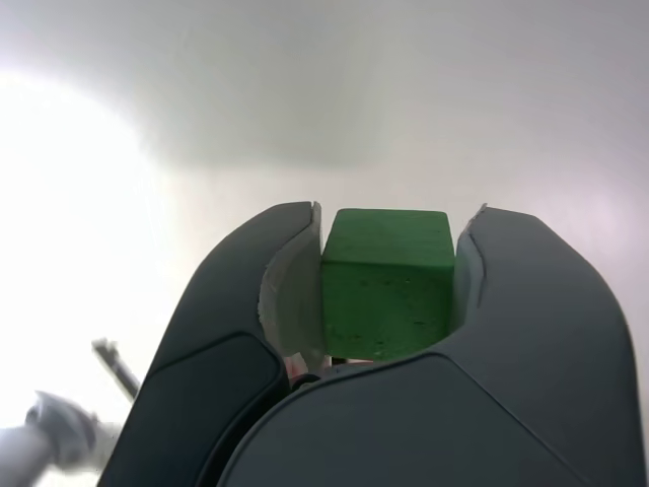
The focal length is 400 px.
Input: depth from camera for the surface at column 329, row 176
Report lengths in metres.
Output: 0.222 metres.
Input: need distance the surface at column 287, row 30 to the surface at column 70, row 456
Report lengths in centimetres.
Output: 42.4 centimetres.
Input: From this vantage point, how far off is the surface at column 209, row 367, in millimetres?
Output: 68 millimetres.
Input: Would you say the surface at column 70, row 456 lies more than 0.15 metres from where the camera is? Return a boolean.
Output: True
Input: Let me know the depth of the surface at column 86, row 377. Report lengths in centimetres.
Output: 34.5 centimetres.
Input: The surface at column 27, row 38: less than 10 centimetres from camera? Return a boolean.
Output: False
